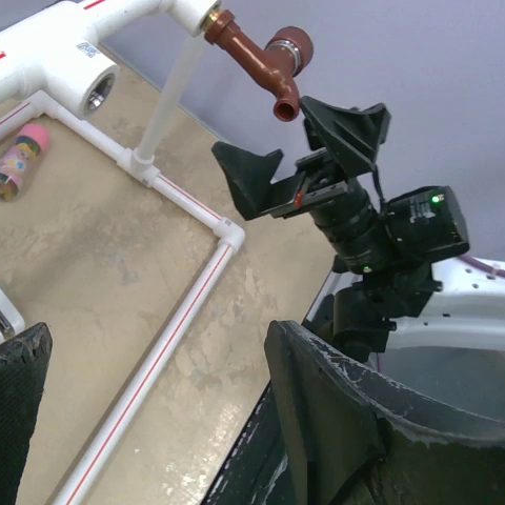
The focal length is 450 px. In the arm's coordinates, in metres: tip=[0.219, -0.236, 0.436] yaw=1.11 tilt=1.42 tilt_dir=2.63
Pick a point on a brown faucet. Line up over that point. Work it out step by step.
Brown faucet: pixel (271, 65)
Spot straight below the gripper: (49, 483)
Error right in the picture ≈ 0.090 m
Error up in the picture ≈ 0.253 m
Picture right, in the arm's axes = (cos(yaw), sin(yaw)) = (cos(1.11), sin(1.11)) = (0.445, 0.896)
Picture up, in the arm's axes = (-sin(yaw), cos(yaw)) = (-0.896, 0.445)
Move = error right × picture right + error up × picture up = 0.090 × (0.445, 0.896) + 0.253 × (-0.896, 0.445) = (-0.187, 0.193) m
Target = tip + move = (0.219, -0.236) + (-0.187, 0.193) = (0.032, -0.043) m
Length of the move = √((-0.187)² + 0.193²) = 0.269 m
Lined up already (within 0.02 m)? 0.269 ≥ 0.02, so no
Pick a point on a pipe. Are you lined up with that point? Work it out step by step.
Pipe: pixel (86, 470)
Spot straight below the gripper: (49, 483)
Error right in the picture ≈ 0.037 m
Error up in the picture ≈ 0.014 m
Picture right, in the arm's axes = (cos(yaw), sin(yaw)) = (cos(1.11), sin(1.11)) = (0.445, 0.896)
Picture up, in the arm's axes = (-sin(yaw), cos(yaw)) = (-0.896, 0.445)
Move = error right × picture right + error up × picture up = 0.037 × (0.445, 0.896) + 0.014 × (-0.896, 0.445) = (0.004, 0.039) m
Target = tip + move = (0.219, -0.236) + (0.004, 0.039) = (0.223, -0.197) m
Length of the move = √(0.004² + 0.039²) = 0.039 m
Lined up (within 0.02 m)? 0.039 ≥ 0.02, so no
